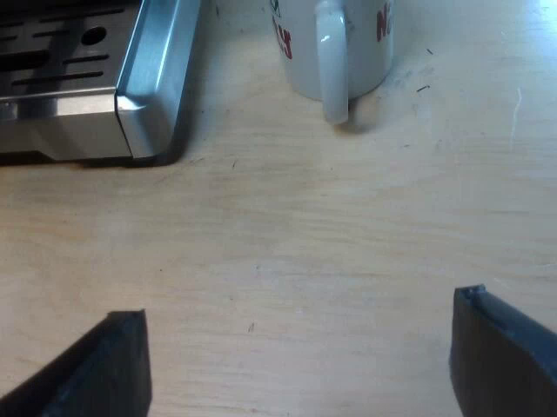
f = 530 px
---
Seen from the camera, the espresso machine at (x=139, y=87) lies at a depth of 0.34 metres.
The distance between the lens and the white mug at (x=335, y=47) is 0.30 metres.
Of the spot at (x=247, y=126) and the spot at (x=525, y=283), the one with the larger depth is the spot at (x=247, y=126).
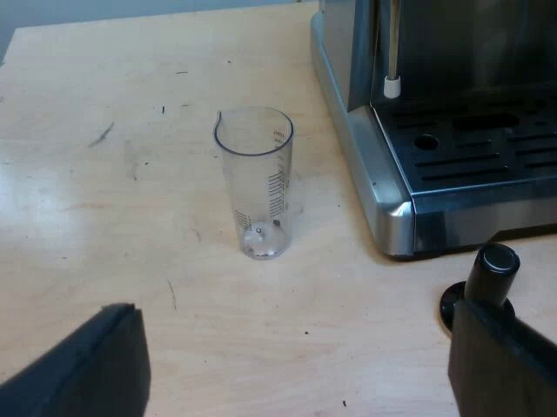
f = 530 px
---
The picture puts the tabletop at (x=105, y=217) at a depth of 0.44 metres.
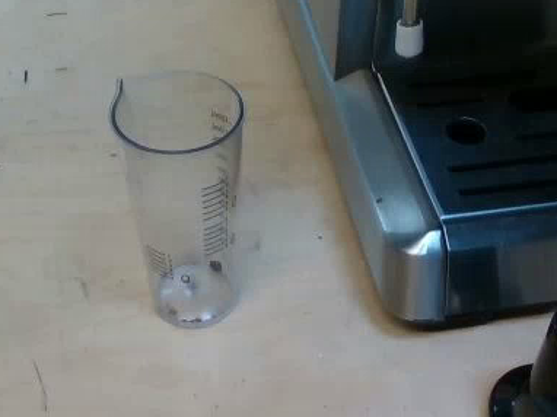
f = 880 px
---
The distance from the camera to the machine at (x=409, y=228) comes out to 0.38 metres.
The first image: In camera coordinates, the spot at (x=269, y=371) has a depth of 0.28 metres.
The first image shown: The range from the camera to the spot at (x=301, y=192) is 0.34 metres.
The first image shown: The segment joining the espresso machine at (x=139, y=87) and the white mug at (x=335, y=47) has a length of 0.13 metres.
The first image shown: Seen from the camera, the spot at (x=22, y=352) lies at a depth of 0.31 metres.
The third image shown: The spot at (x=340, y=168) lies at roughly 0.45 metres from the camera.
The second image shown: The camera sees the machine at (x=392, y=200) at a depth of 0.38 metres.
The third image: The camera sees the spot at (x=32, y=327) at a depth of 0.40 metres.
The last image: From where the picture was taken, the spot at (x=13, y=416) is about 0.37 metres away.
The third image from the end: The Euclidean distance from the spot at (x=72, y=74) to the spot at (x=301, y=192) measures 0.17 metres.
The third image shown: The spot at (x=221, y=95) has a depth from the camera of 0.38 metres.
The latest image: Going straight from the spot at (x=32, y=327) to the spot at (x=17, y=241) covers 0.06 metres.
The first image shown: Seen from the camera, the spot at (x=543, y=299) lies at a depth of 0.28 metres.
